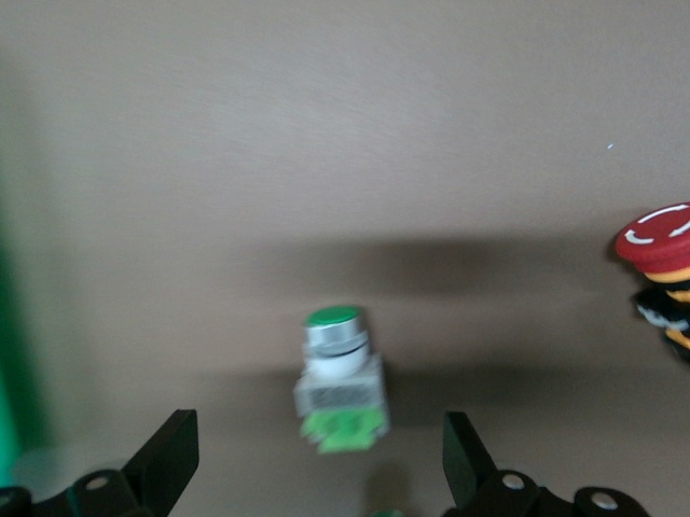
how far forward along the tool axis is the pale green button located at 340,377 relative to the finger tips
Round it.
About 3 centimetres.
